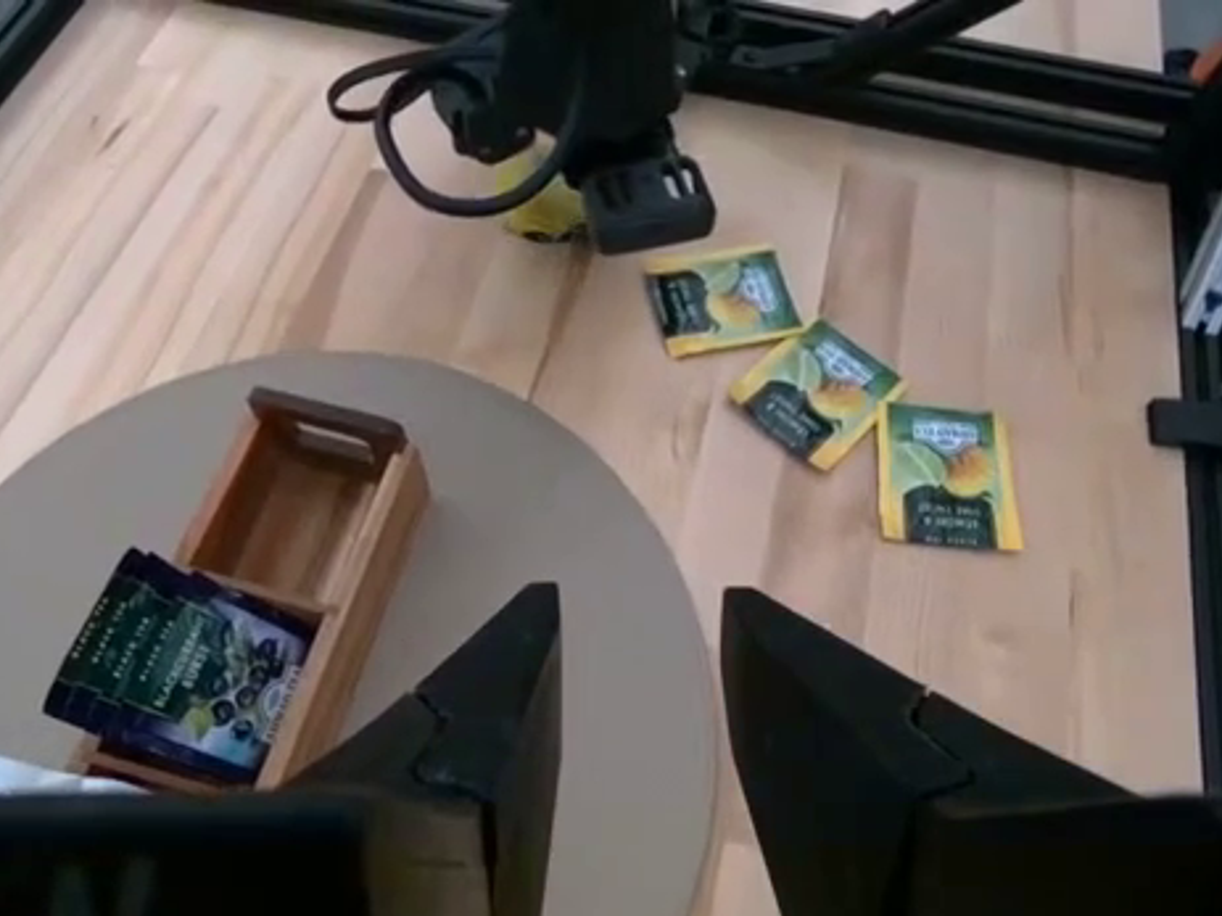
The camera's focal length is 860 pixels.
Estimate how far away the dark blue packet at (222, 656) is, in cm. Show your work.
True size ≈ 6.7 cm
Edge pixels: (186, 767), (242, 596)
Size in the image = √((242 − 186)² + (767 − 596)²) = 180 px
Depth = focal length × true size ÷ size in the image = 860 × 6.7 ÷ 180 = 32.0 cm
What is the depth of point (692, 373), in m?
0.46
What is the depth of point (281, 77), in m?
0.56
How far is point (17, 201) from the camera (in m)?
0.51
